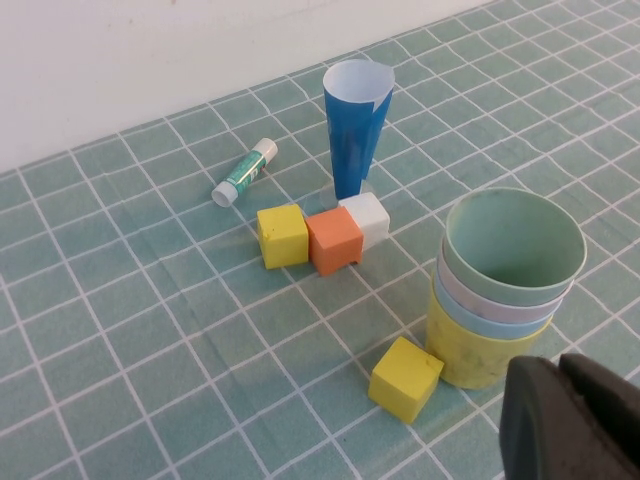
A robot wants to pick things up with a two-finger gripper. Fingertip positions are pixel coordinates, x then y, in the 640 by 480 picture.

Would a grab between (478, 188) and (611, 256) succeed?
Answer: No

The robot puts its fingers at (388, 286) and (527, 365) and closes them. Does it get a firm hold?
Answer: No

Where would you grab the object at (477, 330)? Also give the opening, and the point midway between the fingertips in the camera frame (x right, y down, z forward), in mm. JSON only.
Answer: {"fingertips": [[423, 248], [560, 330]], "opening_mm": 90, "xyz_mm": [97, 23, 355]}

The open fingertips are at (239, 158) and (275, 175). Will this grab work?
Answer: Yes

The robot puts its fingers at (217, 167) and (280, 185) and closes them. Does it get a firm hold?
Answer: Yes

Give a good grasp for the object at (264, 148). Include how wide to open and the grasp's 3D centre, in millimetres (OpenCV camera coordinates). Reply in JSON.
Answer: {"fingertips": [[230, 168], [268, 182]], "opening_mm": 40, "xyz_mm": [-67, -66, 558]}

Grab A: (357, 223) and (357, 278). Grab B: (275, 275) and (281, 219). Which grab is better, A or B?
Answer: B

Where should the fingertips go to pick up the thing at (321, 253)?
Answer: [[255, 228], [347, 275]]

